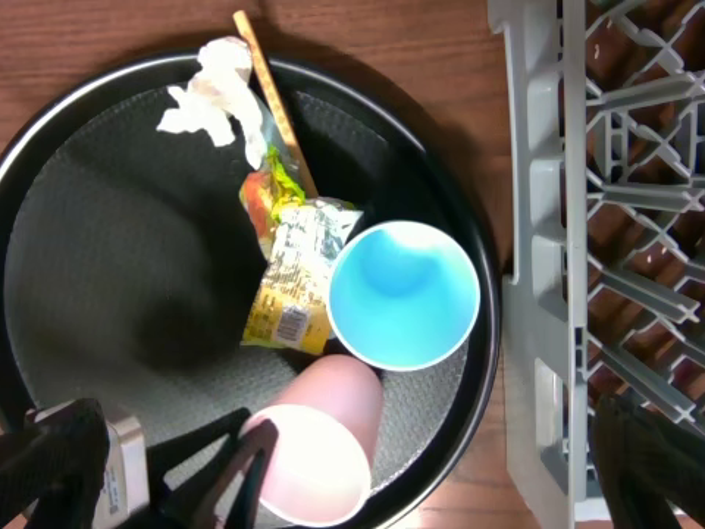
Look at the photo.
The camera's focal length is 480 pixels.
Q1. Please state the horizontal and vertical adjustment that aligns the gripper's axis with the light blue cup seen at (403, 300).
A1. Shift 0.034 m right and 0.077 m down.

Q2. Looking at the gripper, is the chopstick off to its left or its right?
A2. I'd say left.

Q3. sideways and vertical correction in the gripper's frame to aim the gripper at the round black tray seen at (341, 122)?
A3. You'd move 0.006 m left and 0.026 m up.

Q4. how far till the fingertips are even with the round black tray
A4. Around 0.240 m forward.

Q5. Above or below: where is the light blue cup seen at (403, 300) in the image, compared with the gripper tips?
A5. The light blue cup seen at (403, 300) appears above the gripper tips in the image.

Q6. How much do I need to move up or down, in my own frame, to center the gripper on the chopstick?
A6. It's 0.077 m up.

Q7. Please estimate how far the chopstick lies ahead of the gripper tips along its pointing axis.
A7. The chopstick: 0.226 m.

